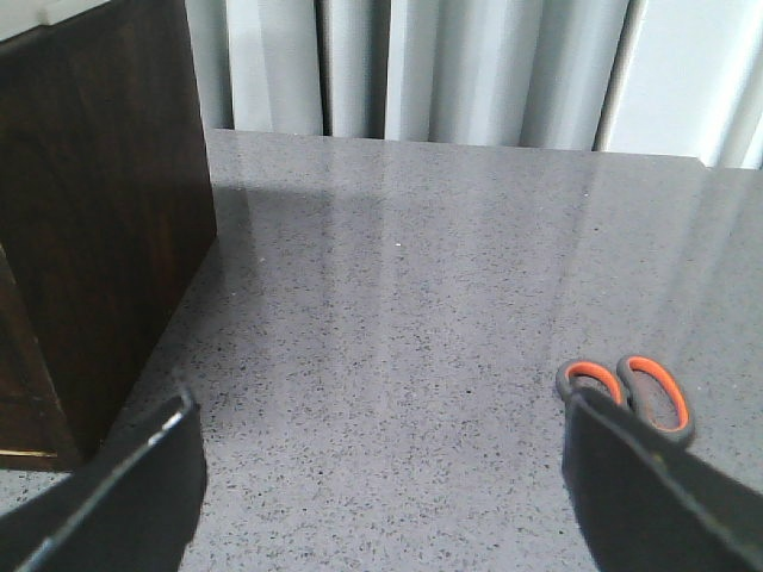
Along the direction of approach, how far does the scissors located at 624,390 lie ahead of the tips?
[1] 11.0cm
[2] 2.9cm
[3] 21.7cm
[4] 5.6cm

3

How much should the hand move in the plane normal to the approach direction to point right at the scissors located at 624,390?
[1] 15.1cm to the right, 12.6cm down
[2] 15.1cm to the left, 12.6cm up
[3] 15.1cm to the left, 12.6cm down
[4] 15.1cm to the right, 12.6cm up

1

